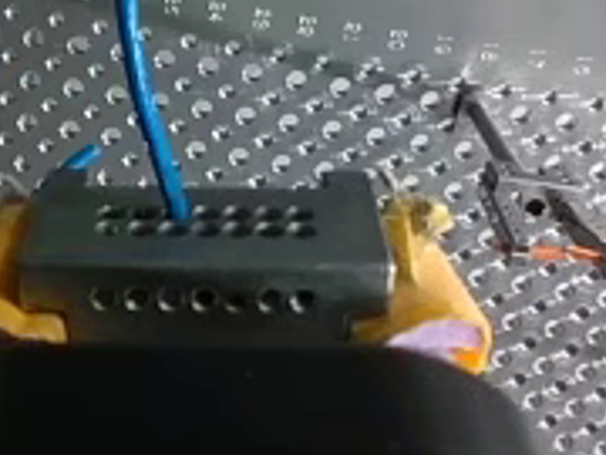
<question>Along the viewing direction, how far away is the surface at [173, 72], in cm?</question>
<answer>45.8 centimetres.</answer>
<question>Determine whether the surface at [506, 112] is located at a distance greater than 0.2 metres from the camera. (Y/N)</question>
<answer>Y.</answer>
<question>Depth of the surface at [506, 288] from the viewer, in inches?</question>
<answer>19.6 inches.</answer>
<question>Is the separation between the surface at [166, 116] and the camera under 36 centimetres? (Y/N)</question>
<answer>N.</answer>
